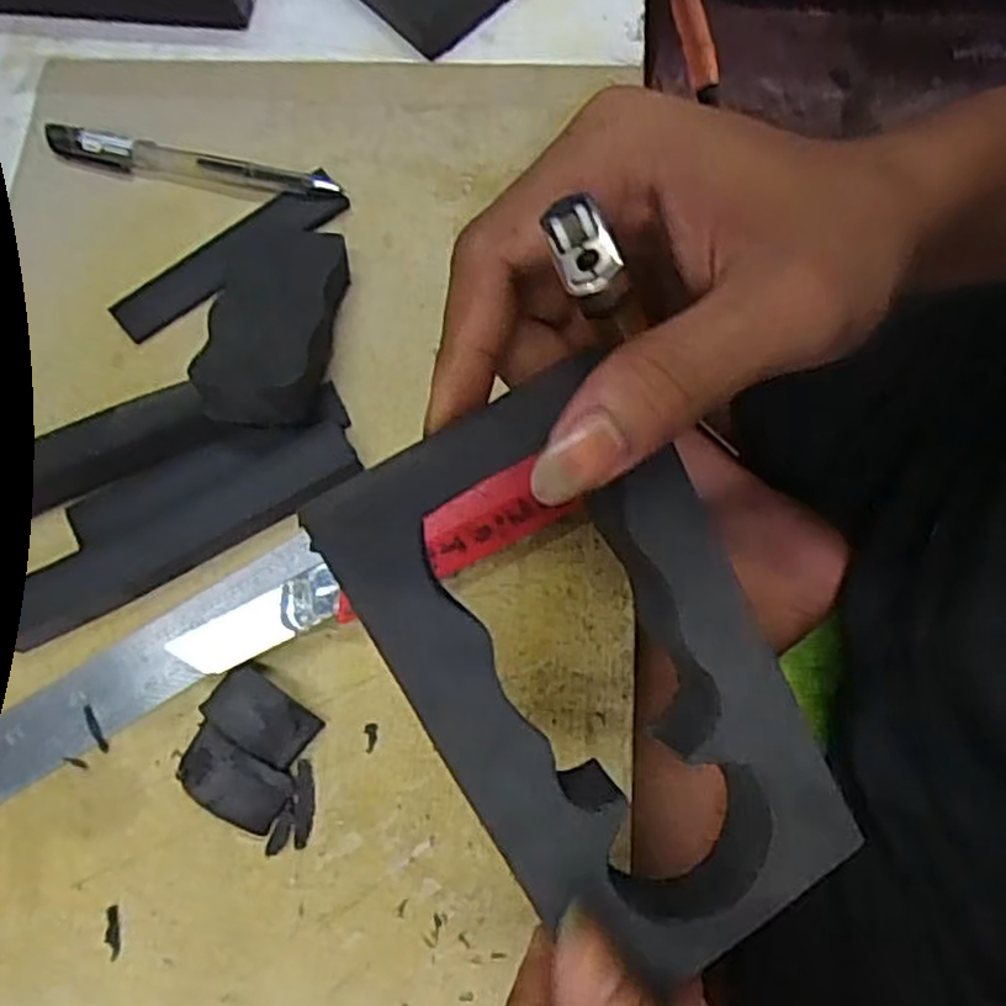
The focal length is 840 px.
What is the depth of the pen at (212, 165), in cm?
36.8
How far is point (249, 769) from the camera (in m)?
0.281
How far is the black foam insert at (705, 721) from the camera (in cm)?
19.8
